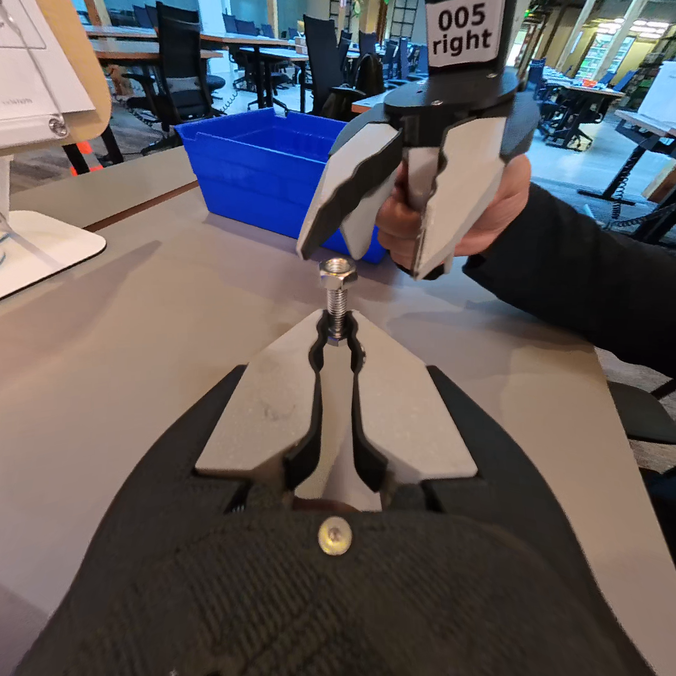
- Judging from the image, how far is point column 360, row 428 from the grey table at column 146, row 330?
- around 25.1 cm
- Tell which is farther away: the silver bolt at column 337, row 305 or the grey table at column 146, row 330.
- the grey table
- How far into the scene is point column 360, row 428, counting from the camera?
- around 7.4 cm
